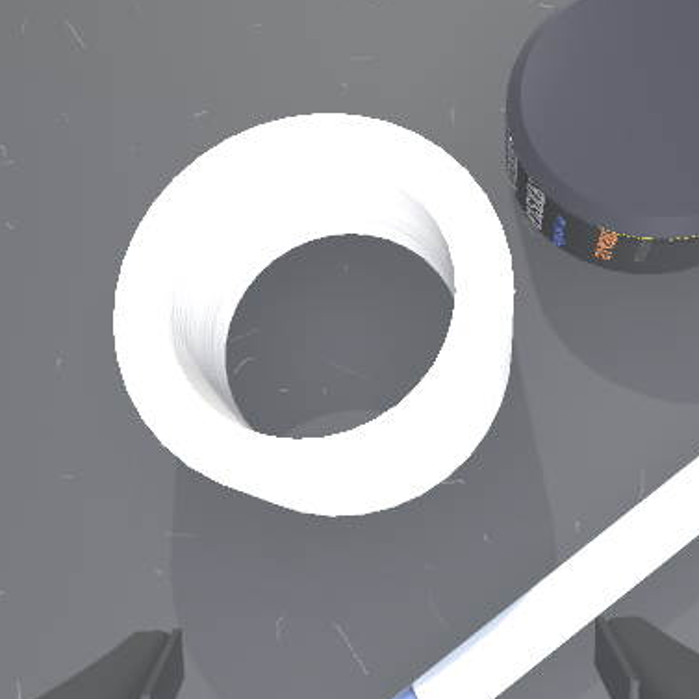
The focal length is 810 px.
Please say if the roll of tape at pixel (269, 217) is on the left or right of the tool. Answer: Left
up or down in the picture so the gripper points at the roll of tape at pixel (269, 217) Answer: Up
Which side would I find the can at pixel (657, 123) on relative to my fingers, left or right? Answer: Right
If the gripper were to line up with the marker at pixel (575, 592), would it shift left or right? Answer: Right
From the fingertips, how far forward (along the gripper axis) is the roll of tape at pixel (269, 217)? Use millimetres. Answer: 134 mm
Along the gripper's pointing direction, would the can at pixel (657, 123) lie beyond a 220 mm advance? Yes or no? Answer: No
depth from camera for the marker at pixel (575, 592)
Use millimetres. Answer: 208 mm
